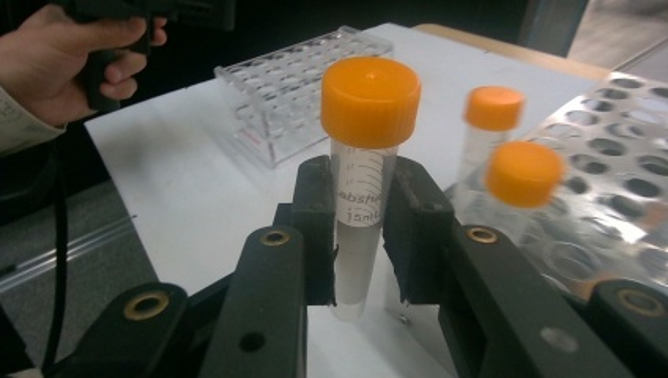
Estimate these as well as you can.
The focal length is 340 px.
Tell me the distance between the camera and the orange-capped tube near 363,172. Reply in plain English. Maybe 7.8 centimetres.
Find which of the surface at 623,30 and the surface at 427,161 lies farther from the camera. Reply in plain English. The farther one is the surface at 623,30.
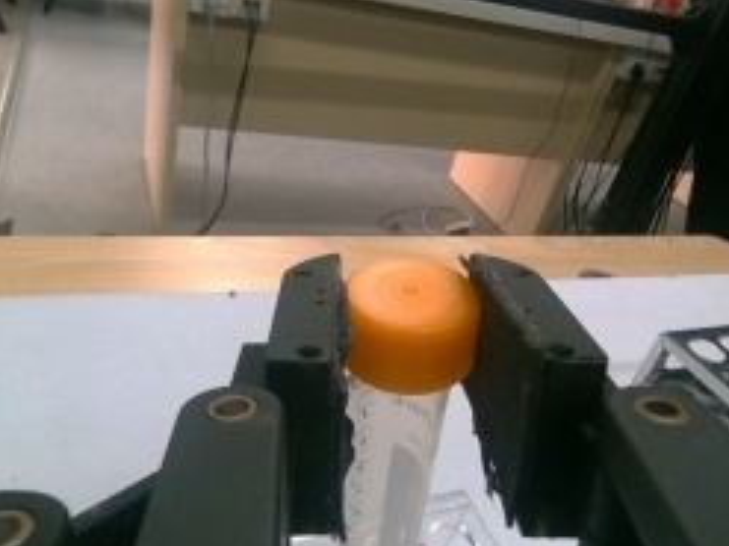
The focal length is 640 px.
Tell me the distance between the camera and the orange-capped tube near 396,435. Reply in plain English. Maybe 9.8 centimetres.
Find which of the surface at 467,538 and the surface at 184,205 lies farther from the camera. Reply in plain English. The farther one is the surface at 184,205.
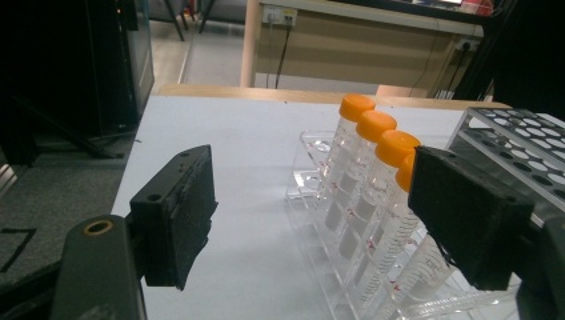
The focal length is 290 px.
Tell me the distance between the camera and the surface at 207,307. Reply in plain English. Maybe 18.3 centimetres.
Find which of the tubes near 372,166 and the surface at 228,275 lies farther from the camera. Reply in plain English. The farther one is the surface at 228,275.
